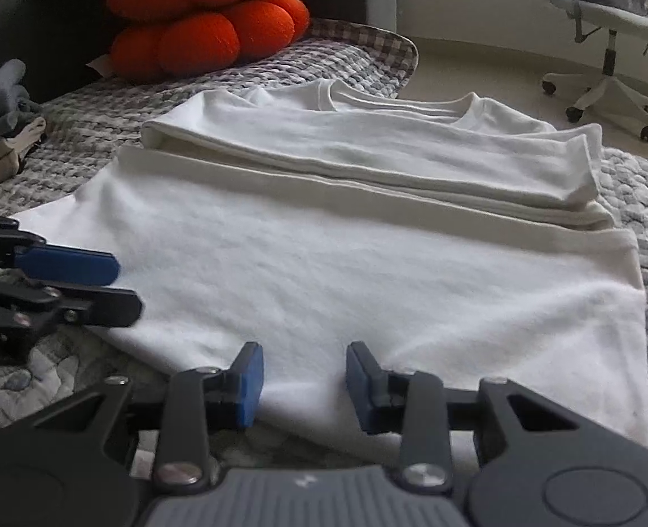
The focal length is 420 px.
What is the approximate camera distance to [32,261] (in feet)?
0.579

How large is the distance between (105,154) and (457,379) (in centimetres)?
42.3

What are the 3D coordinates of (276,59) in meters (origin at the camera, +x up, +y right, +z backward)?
(0.335, -0.075, -0.630)

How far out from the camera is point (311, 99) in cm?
38.0

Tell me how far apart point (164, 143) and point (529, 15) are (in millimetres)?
2182

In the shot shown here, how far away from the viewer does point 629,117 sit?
1.357 meters

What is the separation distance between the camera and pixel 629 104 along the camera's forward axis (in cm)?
127.4

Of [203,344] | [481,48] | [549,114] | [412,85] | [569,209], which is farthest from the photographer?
[481,48]

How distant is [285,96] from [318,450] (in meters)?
0.343

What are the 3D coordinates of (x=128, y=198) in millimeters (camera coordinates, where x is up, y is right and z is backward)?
(45, -135, -266)

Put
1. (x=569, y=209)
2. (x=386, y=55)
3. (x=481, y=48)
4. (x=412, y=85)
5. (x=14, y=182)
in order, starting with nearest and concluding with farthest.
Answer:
1. (x=569, y=209)
2. (x=14, y=182)
3. (x=386, y=55)
4. (x=412, y=85)
5. (x=481, y=48)

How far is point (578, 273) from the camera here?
0.189 metres

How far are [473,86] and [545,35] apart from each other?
66.7 centimetres

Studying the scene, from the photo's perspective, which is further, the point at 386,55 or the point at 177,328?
the point at 386,55

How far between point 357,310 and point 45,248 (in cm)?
16.1

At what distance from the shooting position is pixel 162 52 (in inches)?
22.34

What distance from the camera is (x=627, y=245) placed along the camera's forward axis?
0.594 feet

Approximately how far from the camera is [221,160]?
28.8cm

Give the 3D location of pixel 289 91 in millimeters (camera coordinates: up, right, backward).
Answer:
(173, -34, -398)

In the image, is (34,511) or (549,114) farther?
(549,114)

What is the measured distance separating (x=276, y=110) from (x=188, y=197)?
0.432ft

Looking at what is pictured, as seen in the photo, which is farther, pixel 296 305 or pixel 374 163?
pixel 374 163

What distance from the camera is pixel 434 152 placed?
287 mm
